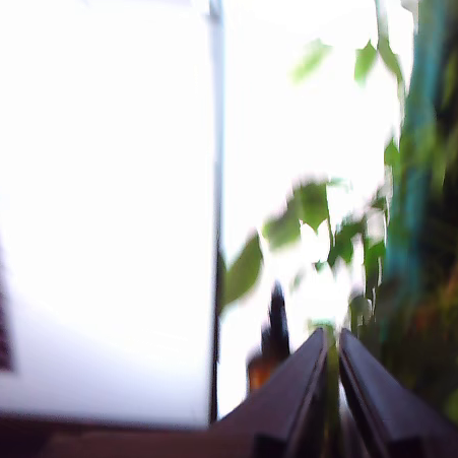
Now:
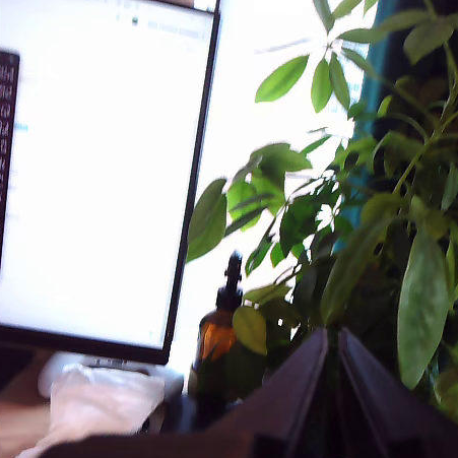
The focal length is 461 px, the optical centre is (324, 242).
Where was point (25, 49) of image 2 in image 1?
out of view
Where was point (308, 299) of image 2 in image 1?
hidden
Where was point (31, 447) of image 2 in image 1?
out of view
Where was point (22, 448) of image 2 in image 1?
out of view
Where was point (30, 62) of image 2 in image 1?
out of view
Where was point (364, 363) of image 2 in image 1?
on the gripper
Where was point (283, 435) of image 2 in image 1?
on the gripper
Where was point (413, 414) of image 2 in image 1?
on the gripper
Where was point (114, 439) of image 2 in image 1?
on the gripper
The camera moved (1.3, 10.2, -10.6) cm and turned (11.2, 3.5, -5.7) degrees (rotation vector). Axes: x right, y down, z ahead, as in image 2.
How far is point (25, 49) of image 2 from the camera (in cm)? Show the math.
Match in image 1: out of view, so can't triangulate
Depth by eye: about 39.2 cm
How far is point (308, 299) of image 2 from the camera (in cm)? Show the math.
Match in image 1: hidden, so can't triangulate
Depth by eye: about 43.6 cm
